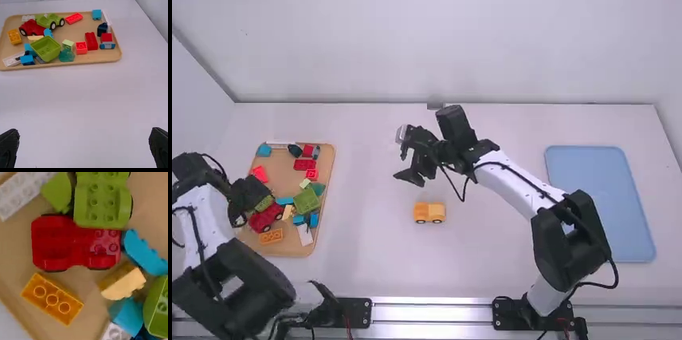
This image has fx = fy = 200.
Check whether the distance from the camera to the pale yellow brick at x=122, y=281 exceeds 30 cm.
No.
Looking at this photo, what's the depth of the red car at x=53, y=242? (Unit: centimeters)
21.1 cm.
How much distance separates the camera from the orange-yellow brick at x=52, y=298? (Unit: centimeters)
22.5 cm.
